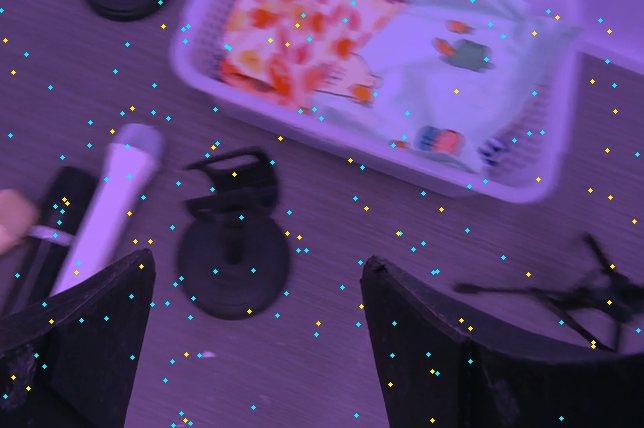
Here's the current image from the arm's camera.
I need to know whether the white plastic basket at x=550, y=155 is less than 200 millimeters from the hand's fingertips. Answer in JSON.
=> {"value": false}
